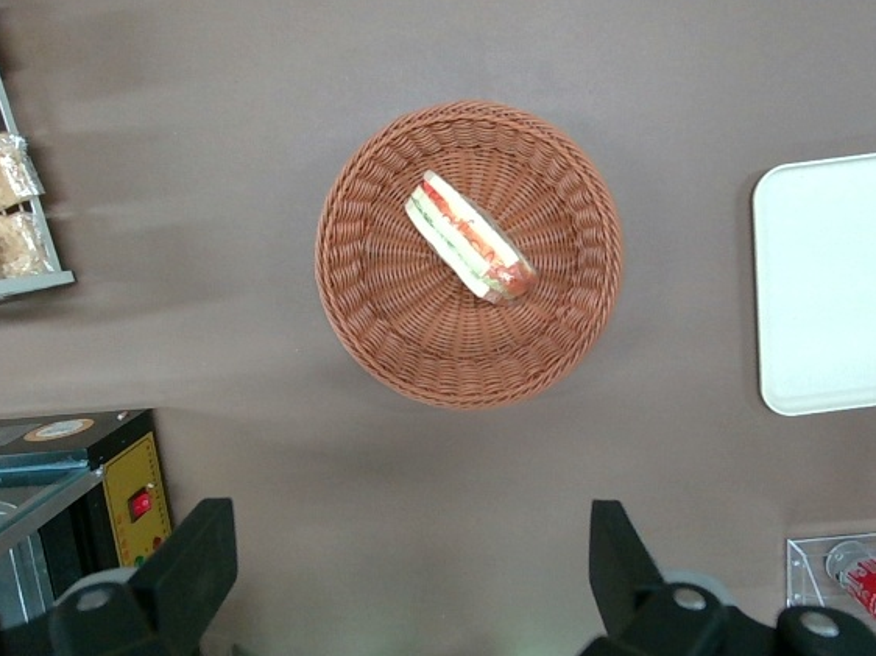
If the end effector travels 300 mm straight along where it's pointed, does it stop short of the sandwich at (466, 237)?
yes
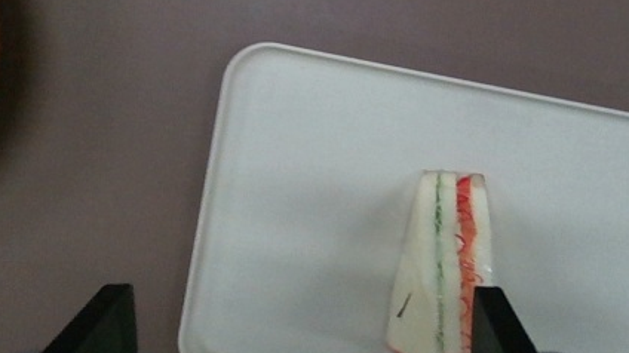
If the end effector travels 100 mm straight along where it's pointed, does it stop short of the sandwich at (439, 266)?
yes
